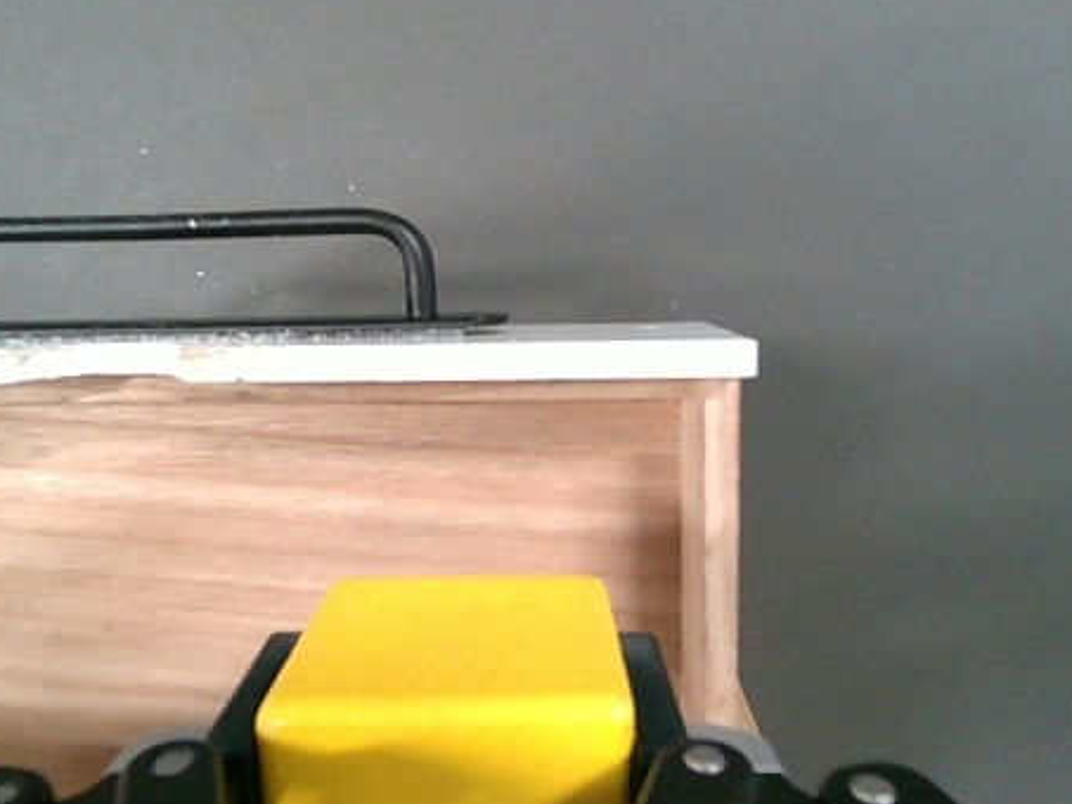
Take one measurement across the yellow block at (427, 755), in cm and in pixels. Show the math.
True size: about 4.7 cm
Opposite edges: (263, 755), (628, 755)
Size in pixels = 628 - 263 = 365 px
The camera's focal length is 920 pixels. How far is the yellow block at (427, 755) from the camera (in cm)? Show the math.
Depth = focal length * true size / size in pixels = 920 * 4.7 / 365 = 11.8 cm
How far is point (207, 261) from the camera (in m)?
0.40
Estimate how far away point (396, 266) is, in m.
0.40
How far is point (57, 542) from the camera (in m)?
0.29
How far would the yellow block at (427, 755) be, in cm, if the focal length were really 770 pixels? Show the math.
Depth = focal length * true size / size in pixels = 770 * 4.7 / 365 = 9.9 cm
